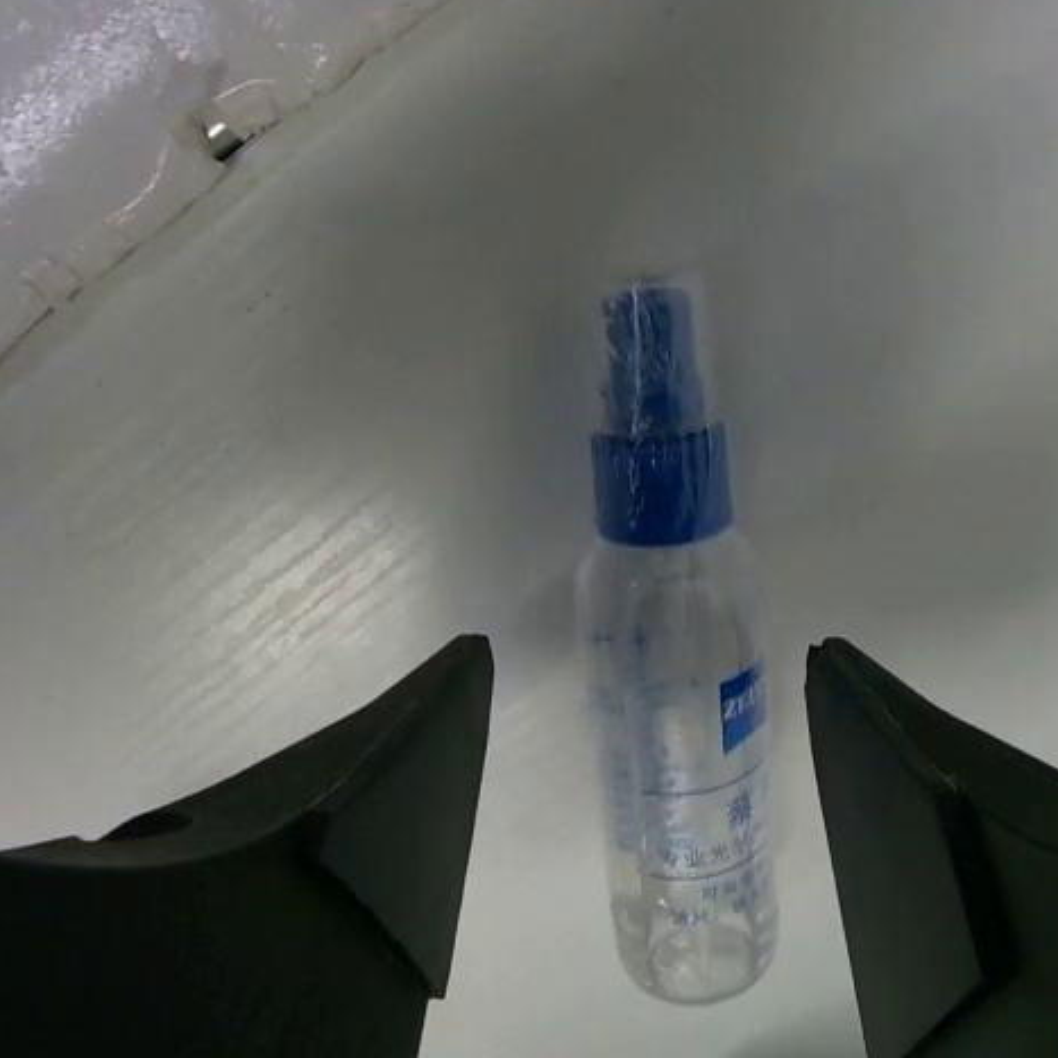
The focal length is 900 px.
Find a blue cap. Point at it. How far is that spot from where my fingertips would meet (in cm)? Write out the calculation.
Where the fingertips would meet: pixel (645, 655), depth ≈ 14.9 cm
Blue cap: pixel (662, 474), depth ≈ 13.9 cm
Ahead = object depth - fingertip depth = 13.9 - 14.9 = -1.0 cm
Right of the fingertips ≈ 0.3 cm
Down from the fingertips ≈ -2.9 cm
Total distance = √(ahead² + right² + down²) = √((-1.0)² + 0.3² + (-2.9)²) = 3.1 cm
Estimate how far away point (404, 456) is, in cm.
15.3
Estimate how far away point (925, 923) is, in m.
0.085
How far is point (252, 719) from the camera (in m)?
0.165
